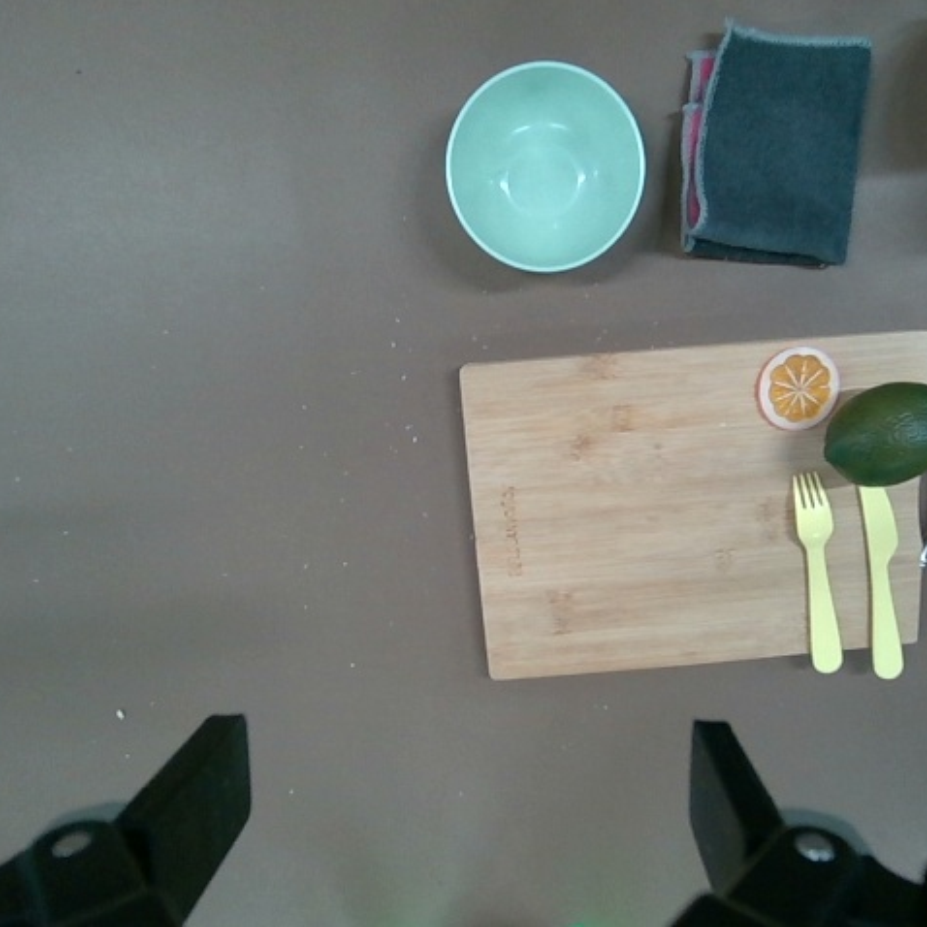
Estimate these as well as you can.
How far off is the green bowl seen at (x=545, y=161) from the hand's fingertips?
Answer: 41.4 centimetres
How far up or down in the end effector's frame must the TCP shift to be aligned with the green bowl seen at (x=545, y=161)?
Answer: 21.8 centimetres up
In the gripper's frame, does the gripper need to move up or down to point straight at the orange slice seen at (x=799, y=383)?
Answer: up
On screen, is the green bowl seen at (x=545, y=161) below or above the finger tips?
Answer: above
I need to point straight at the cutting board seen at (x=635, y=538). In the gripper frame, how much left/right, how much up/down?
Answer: 9.4 centimetres to the right, 3.8 centimetres down
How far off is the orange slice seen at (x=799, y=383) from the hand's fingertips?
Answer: 42.6 centimetres
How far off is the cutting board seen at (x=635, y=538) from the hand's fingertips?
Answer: 39.5 centimetres
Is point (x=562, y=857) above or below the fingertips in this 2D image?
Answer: below
